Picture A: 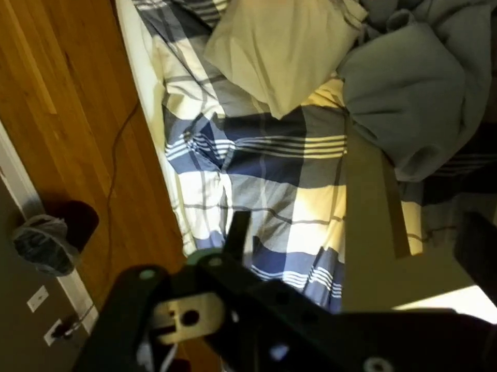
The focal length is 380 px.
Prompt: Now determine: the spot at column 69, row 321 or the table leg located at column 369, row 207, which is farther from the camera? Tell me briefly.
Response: The spot at column 69, row 321 is further.

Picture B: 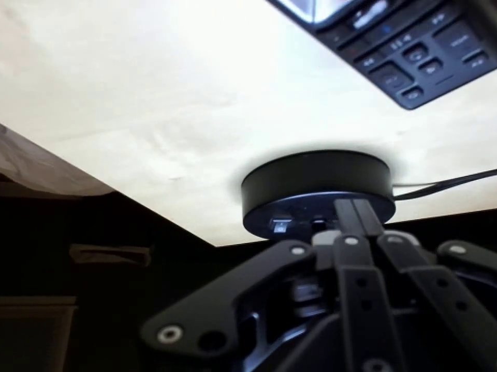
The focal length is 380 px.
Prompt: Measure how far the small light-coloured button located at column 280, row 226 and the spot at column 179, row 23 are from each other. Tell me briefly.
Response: That's roughly 18.6 centimeters.

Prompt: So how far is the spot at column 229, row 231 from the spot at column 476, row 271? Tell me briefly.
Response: My estimate is 32.6 centimeters.

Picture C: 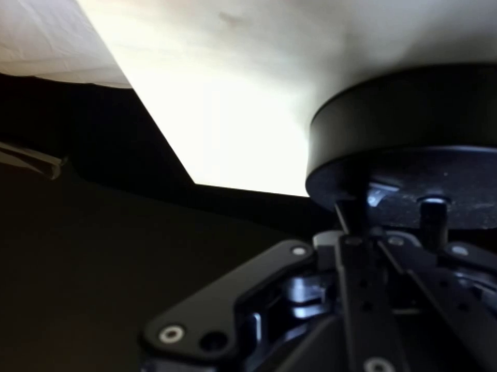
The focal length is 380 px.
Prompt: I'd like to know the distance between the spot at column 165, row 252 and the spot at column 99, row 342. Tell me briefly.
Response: Approximately 54.3 centimeters.

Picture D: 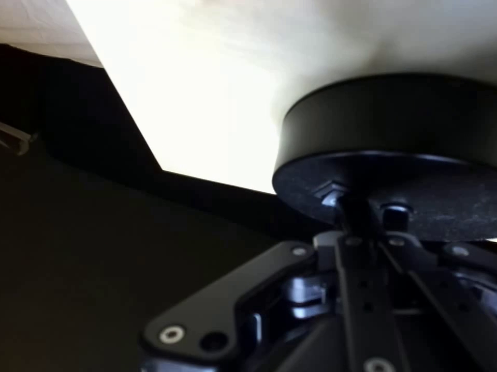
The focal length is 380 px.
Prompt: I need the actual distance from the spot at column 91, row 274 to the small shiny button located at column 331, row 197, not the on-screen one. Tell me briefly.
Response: roughly 210.9 centimeters

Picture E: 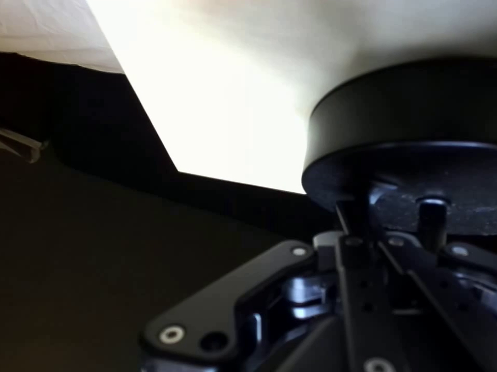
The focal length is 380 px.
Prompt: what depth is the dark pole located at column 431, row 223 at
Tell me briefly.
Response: The dark pole located at column 431, row 223 sits about 15.8 centimeters away.

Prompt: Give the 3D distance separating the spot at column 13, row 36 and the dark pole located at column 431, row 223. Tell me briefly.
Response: 82.4 centimeters or so.

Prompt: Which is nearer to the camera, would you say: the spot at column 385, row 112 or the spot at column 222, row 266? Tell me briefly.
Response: It looks like the spot at column 385, row 112 is nearer.

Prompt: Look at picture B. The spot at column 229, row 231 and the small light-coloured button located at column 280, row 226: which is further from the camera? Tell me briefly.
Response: The spot at column 229, row 231 is deeper.

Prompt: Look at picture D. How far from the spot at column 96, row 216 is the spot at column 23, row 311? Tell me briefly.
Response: Around 54.6 centimeters.

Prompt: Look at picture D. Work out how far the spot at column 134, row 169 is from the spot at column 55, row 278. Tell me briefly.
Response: Best guess: 66.2 centimeters.

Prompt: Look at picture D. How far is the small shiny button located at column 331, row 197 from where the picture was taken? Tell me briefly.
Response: 17.2 centimeters.

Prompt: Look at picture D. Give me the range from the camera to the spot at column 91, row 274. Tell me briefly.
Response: Depth: 204.7 centimeters.

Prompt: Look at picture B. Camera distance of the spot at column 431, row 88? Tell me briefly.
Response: The depth is 15.2 centimeters.

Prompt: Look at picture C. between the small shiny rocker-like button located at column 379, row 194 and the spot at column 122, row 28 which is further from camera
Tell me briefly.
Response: The small shiny rocker-like button located at column 379, row 194 lies farther out.

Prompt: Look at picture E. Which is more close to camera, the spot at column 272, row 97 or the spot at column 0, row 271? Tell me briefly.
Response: The spot at column 272, row 97 is closer to the camera.

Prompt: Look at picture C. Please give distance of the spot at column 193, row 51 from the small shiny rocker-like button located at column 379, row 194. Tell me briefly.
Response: I get 9.5 centimeters.

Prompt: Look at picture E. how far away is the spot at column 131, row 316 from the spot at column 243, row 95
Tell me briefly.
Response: Roughly 208.1 centimeters in a straight line.

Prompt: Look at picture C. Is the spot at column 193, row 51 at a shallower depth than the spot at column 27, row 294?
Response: yep

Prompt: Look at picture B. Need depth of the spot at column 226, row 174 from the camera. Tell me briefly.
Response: Roughly 28.2 centimeters from the viewpoint.

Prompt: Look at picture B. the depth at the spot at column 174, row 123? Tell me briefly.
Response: I'd estimate 21.8 centimeters.

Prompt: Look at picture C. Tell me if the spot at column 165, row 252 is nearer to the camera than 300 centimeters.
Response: yep

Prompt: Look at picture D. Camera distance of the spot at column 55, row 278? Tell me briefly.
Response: Somewhere near 199.1 centimeters.

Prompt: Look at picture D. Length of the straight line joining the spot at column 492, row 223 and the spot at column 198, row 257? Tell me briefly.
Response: It comes to 216.1 centimeters.

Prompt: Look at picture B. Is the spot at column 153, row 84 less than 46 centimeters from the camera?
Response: yep

